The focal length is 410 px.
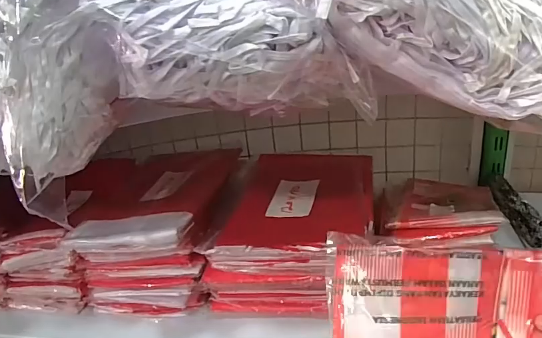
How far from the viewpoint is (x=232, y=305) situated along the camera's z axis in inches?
18.98

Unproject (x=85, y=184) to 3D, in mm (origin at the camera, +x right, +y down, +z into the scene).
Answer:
(-355, 9, 714)

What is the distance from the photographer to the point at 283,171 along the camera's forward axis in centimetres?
60.9

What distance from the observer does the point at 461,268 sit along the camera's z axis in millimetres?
308

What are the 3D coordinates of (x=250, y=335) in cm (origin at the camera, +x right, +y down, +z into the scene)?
(-3.2, 18.9, 45.7)

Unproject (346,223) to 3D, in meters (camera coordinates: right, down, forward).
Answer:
(0.088, 0.063, 0.463)

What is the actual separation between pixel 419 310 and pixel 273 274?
179 millimetres

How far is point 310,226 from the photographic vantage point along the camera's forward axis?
1.532 feet

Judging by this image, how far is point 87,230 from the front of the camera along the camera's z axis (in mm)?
504

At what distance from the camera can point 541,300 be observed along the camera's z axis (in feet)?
0.930

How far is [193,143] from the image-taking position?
30.37 inches

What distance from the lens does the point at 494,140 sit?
62.7cm

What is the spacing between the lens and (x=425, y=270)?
31.4 cm
